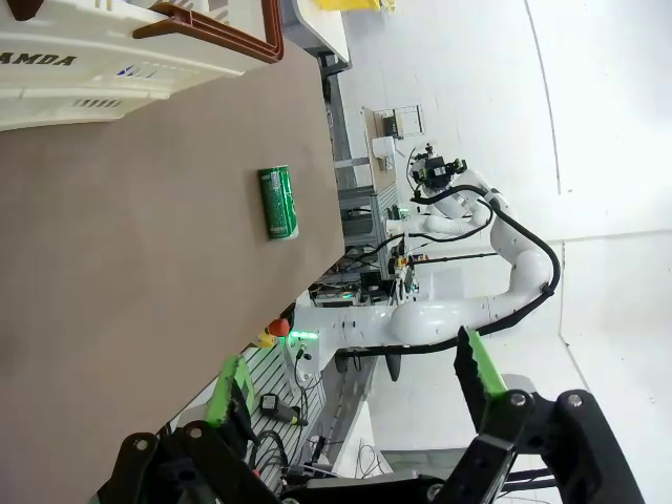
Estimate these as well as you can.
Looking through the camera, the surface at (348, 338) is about 1.00 m away.
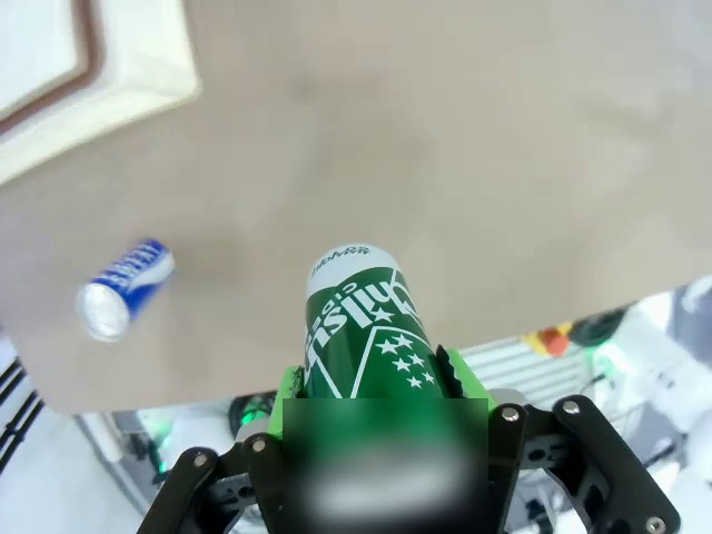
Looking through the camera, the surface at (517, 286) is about 0.47 m away.
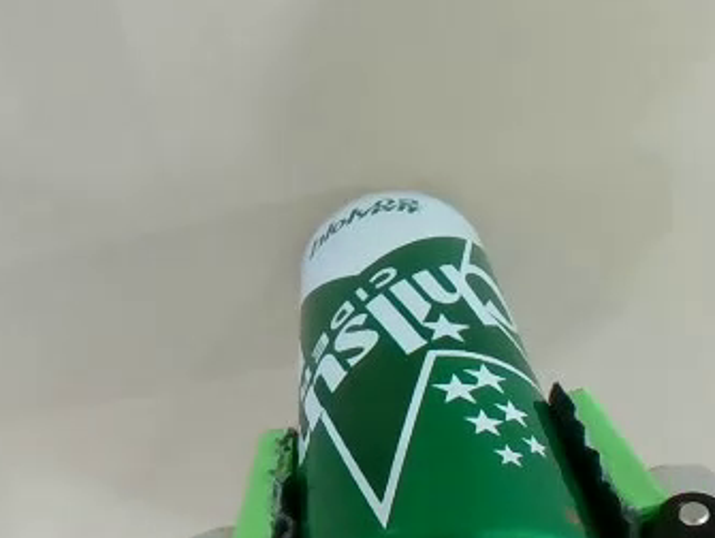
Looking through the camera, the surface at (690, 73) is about 0.20 m away.
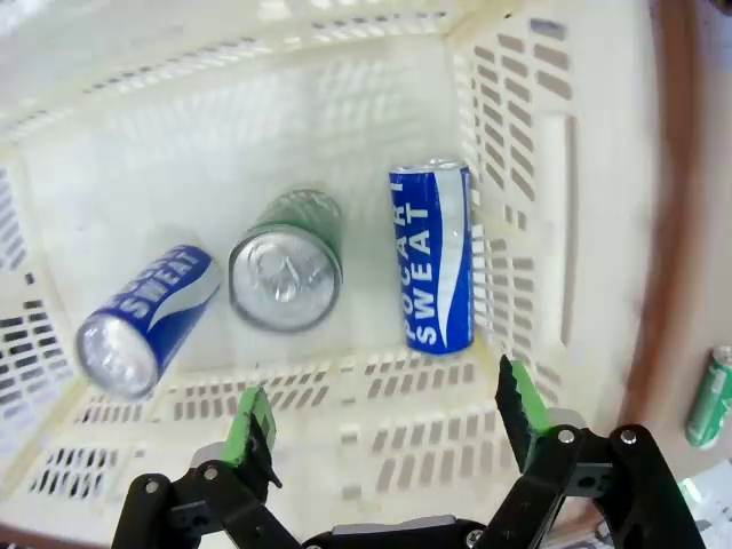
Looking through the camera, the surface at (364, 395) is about 0.28 m away.
